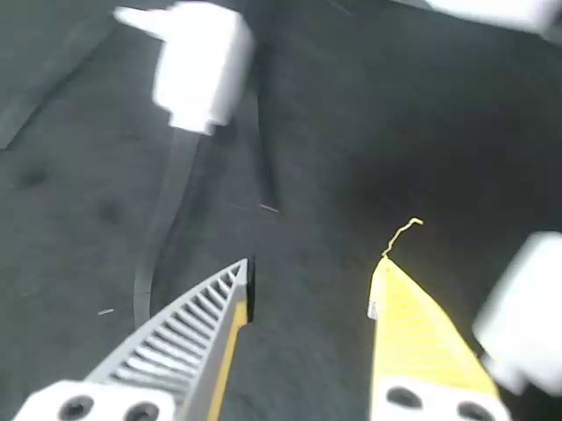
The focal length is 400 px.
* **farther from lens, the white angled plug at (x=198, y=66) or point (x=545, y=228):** the white angled plug at (x=198, y=66)
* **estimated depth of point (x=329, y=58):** 6.9 inches
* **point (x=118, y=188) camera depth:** 8.0 inches
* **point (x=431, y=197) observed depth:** 6.5 inches
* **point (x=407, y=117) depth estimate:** 6.6 inches
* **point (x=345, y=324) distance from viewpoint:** 6.9 inches
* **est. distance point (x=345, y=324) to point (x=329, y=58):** 4.6 inches
